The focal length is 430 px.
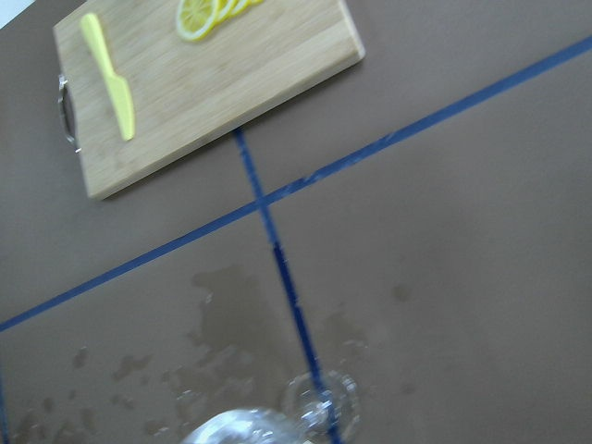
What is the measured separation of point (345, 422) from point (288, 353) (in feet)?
0.246

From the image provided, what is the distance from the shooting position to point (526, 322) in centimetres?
32.5

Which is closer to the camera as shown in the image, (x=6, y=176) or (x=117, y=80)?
(x=117, y=80)

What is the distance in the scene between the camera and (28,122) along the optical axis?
554 millimetres

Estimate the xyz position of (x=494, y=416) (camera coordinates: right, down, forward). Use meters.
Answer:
(0.151, 0.150, 0.326)

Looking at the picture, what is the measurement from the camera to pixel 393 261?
0.366m

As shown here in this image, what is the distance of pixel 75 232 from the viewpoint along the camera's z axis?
1.647 feet

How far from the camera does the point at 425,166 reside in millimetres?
365

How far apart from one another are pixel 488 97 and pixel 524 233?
0.378 feet

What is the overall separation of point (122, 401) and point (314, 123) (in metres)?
0.350

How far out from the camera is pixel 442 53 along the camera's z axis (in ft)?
1.216

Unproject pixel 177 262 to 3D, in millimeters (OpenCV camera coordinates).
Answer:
(-125, 43, 445)

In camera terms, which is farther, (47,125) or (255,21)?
(47,125)

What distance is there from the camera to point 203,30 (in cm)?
43.9

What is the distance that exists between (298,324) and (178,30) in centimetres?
33.0

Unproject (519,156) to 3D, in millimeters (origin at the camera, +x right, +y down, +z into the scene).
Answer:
(176, -51, 340)

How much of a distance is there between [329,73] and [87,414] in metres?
0.440

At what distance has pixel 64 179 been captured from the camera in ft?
1.701

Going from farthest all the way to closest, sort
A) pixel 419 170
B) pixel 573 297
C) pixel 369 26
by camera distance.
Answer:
pixel 369 26 → pixel 419 170 → pixel 573 297

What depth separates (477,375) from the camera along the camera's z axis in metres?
0.333

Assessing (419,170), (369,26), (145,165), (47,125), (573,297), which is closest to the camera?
(573,297)

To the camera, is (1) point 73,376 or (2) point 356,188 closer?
(2) point 356,188
